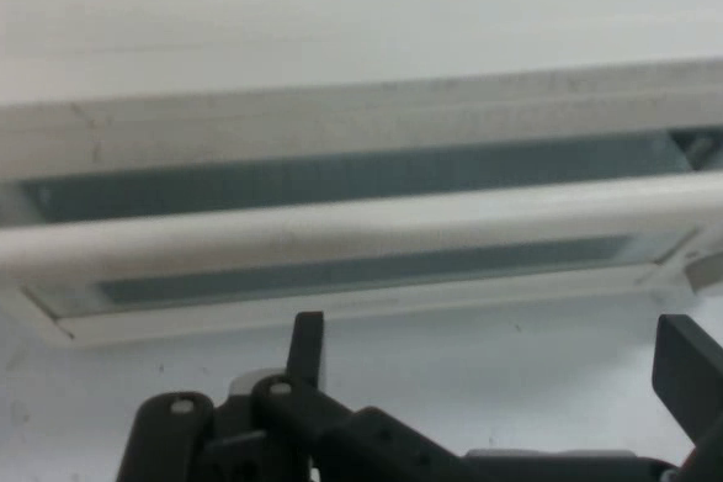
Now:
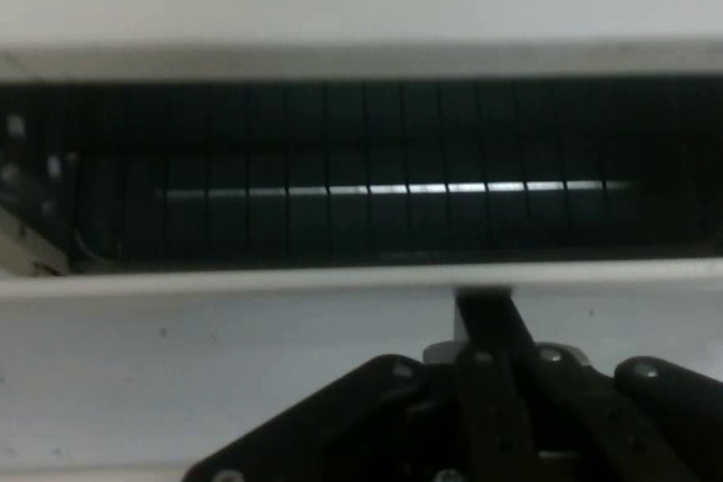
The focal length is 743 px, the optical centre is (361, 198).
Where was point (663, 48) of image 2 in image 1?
[486, 83]
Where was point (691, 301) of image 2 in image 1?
[601, 310]
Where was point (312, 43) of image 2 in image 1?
[270, 90]
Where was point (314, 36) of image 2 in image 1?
[272, 86]
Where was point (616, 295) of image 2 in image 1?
[539, 309]
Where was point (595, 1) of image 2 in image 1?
[442, 57]
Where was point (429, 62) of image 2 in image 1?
[344, 98]
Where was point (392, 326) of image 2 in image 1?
[357, 346]
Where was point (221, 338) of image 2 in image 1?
[214, 366]
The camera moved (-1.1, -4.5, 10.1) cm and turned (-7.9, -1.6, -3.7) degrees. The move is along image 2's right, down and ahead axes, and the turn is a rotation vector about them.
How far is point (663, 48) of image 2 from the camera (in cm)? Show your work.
In image 1: (486, 83)
Lens distortion: small
With the camera's turn undone = (486, 83) rotated by (7.9, 1.6, 3.7) degrees = (523, -16)
Parallax in x = 523 − 663 = -140 px
Pixels from centre = 523 − 361 = 162 px
Depth = (focal length × move right − pixels from centre × move ahead) / parallax = (743 × (-1.1) − 162 × 10.1) / (-140) = (-817.3 − 1636.2) / (-140) = -2453.5 / (-140) = 17.5 cm
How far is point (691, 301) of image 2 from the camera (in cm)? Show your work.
In image 1: (601, 310)
Lens distortion: small
With the camera's turn undone = (601, 310) rotated by (7.9, 1.6, 3.7) degrees = (617, 223)
Parallax in y = 223 − 301 = -78 px
Pixels from centre = 223 − 198 = 25 px
Depth = (focal length × move down − pixels from centre × move ahead) / parallax = (743 × (-4.5) − 25 × 10.1) / (-78) = (-3343.5 − 252.5) / (-78) = -3596 / (-78) = 46.1 cm
